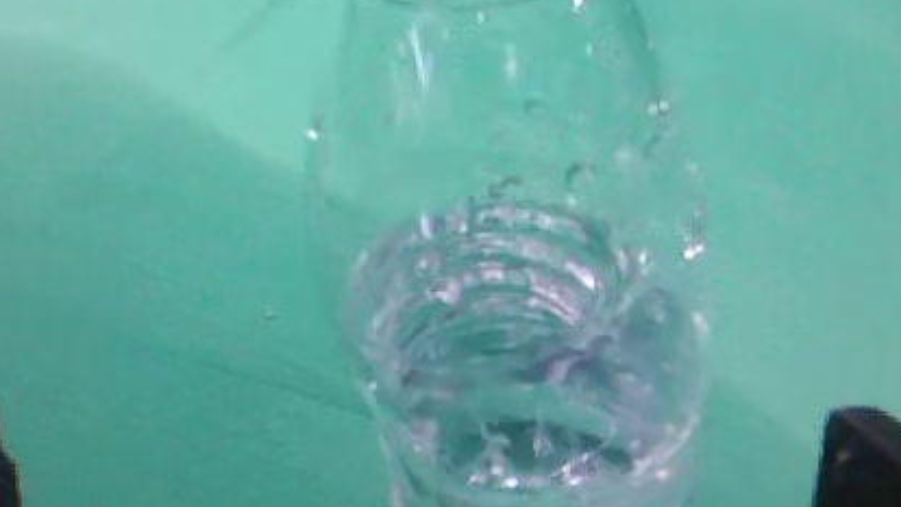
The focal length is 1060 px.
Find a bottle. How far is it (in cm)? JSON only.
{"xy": [505, 436], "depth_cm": 14.1}
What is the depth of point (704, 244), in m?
0.293
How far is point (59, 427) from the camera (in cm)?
27.8
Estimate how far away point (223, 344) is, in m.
0.294
